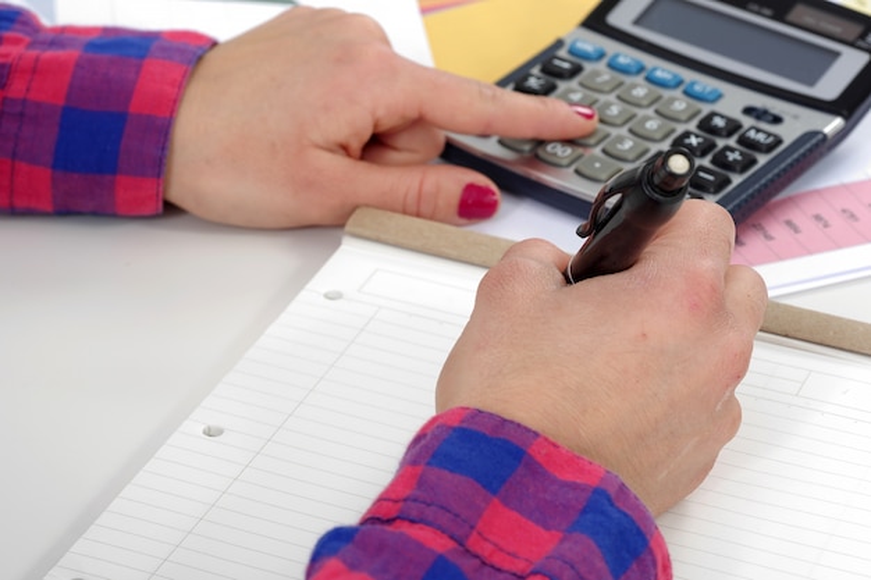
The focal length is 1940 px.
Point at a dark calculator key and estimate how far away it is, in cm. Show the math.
Location: (558, 153)
Endpoints: (536, 153), (582, 153)
Apparent size = 582 - 536 = 46 px
Physical size: about 1.7 cm
Depth = focal length * physical size / apparent size = 1940 * 1.7 / 46 = 71.7 cm
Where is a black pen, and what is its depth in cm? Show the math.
Location: (630, 214)
Endpoints: (569, 283), (686, 150)
Apparent size = sqrt((686 - 569)^2 + (283 - 150)^2) = 177 px
Physical size: about 5.1 cm
Depth = focal length * physical size / apparent size = 1940 * 5.1 / 177 = 55.9 cm
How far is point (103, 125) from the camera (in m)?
0.707
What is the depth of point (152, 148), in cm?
70.6
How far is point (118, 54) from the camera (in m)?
0.720
